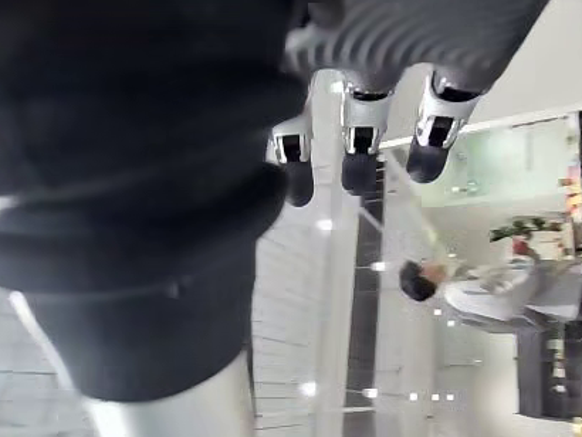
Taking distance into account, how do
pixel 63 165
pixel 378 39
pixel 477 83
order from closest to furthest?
pixel 63 165
pixel 378 39
pixel 477 83

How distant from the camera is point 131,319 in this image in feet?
0.217

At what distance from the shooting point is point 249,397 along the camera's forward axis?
0.093 meters

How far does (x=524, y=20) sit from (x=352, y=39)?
0.035m

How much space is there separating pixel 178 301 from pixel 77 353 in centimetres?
1.7

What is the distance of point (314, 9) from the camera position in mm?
62

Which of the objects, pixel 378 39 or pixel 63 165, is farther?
pixel 378 39

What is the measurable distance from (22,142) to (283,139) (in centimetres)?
8.9

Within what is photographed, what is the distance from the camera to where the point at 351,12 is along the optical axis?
0.226ft

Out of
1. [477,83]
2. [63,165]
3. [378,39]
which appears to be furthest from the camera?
[477,83]

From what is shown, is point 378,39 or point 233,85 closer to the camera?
point 233,85

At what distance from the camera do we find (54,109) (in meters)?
0.052

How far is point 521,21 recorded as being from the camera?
8.2 cm

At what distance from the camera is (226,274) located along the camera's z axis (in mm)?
72

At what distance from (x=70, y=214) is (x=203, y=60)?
1.05 inches

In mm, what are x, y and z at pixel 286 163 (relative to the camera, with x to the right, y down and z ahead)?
(-1, -18, 142)

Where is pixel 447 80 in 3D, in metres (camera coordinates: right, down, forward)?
(0.042, -0.037, 0.111)

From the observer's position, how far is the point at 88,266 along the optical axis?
0.197 ft

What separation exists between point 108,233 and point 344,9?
4.8cm

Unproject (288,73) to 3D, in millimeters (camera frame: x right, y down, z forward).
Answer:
(0, -23, 69)

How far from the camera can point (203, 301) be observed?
71mm

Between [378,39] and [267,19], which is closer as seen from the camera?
[267,19]
